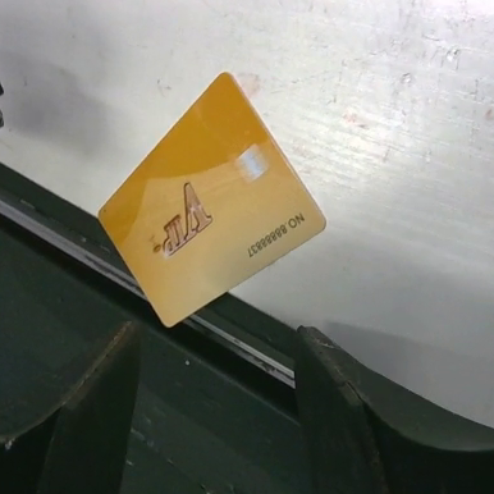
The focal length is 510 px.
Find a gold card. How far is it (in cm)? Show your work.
Location: (216, 204)
Edges: (160, 140), (248, 277)
Span in the image = √((248 - 160)² + (277 - 140)²) = 163 px
True span ≈ 5.4 cm
Depth = focal length · true span / span in the image = 510 · 5.4 / 163 = 16.9 cm
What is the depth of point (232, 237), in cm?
16.4
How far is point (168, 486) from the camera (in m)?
0.235
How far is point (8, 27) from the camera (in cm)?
19.6
